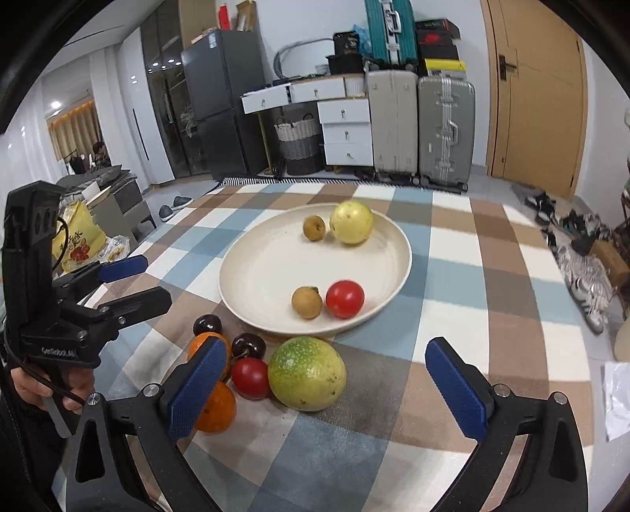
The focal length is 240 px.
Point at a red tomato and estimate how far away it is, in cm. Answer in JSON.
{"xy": [344, 297], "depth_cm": 22.3}
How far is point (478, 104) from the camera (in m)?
1.431
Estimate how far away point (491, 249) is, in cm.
29.4
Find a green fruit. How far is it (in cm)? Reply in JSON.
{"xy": [307, 370], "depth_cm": 15.3}
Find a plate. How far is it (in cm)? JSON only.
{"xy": [272, 260], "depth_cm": 32.7}
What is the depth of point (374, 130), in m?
1.572
